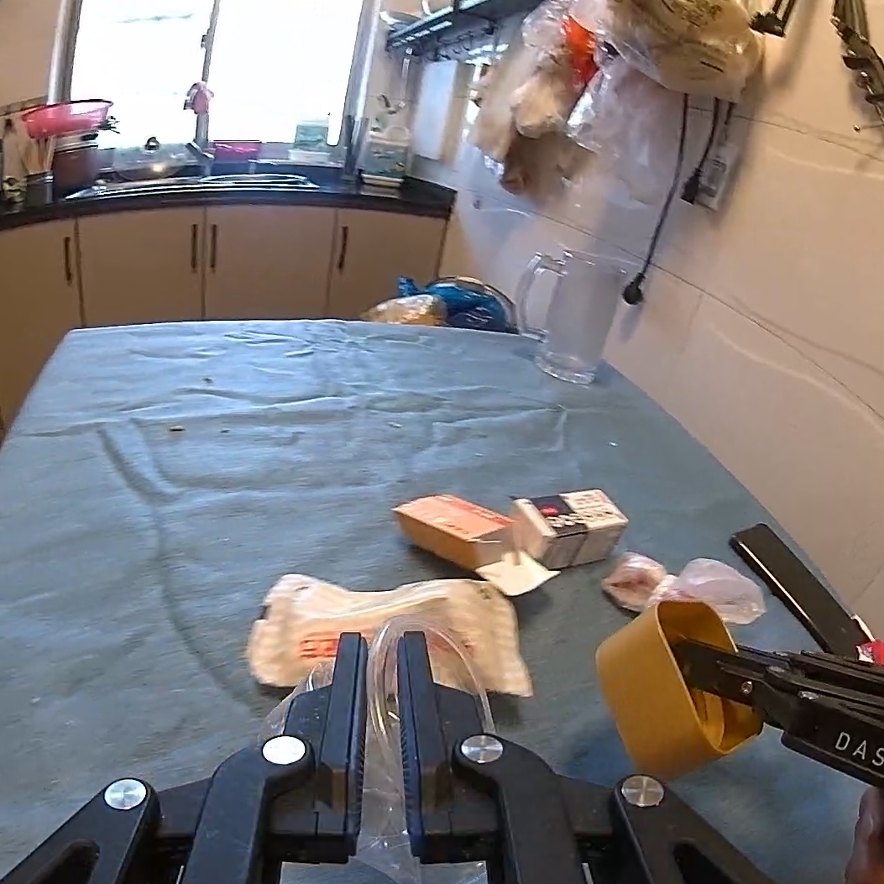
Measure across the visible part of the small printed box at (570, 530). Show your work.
True span ≈ 4.6 cm
Endpoints: (566, 494), (575, 564)
Span in the image = √((575 - 566)² + (564 - 494)²) = 71 px
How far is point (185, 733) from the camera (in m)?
0.198
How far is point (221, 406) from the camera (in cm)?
40.4
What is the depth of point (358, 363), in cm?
50.7
